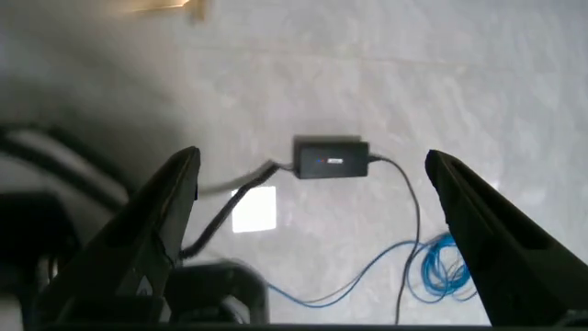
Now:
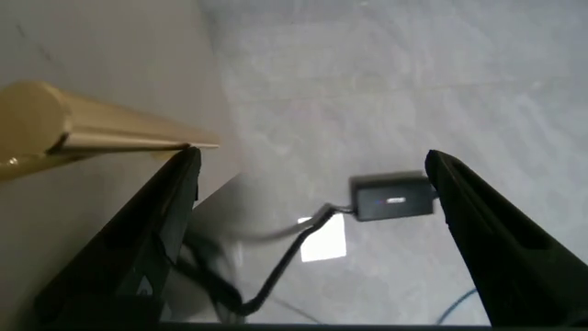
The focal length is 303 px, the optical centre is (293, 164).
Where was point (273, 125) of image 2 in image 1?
[221, 74]
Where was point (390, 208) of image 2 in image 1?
[329, 168]
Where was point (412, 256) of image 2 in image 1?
[343, 215]
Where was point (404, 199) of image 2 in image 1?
[343, 161]
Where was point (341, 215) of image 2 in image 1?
[279, 175]
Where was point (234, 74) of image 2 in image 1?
[182, 12]
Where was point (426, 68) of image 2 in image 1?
[373, 39]
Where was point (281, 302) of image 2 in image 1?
[216, 255]
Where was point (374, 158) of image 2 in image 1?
[318, 120]
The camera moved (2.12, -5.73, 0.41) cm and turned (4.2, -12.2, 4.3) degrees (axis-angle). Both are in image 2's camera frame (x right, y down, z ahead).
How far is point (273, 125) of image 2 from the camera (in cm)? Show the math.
Same point in image 1: (221, 74)
Lens distortion: small
Corrected for the turn = (221, 74) rotated by (-4.2, 12.2, -4.3) degrees = (282, 103)
Parallax in y = 103 - 125 = -22 px
Pixels from centre = 103 - 164 = -61 px
Depth = (focal length · move down - pixels from centre · move ahead) / parallax = (303 · (-5.73) - (-61) · 0.41) / (-22) = (-1736.19 - (-25.01)) / (-22) = -1711.18 / (-22) = 77.8 cm
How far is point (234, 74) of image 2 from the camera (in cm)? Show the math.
Same point in image 1: (182, 12)
Lens distortion: small
Corrected for the turn = (182, 12) rotated by (-4.2, 12.2, -4.3) degrees = (244, 52)
Parallax in y = 52 - 74 = -22 px
Pixels from centre = 52 - 164 = -112 px
Depth = (focal length · move down - pixels from centre · move ahead) / parallax = (303 · (-5.73) - (-112) · 0.41) / (-22) = (-1736.19 - (-45.92)) / (-22) = -1690.27 / (-22) = 76.8 cm
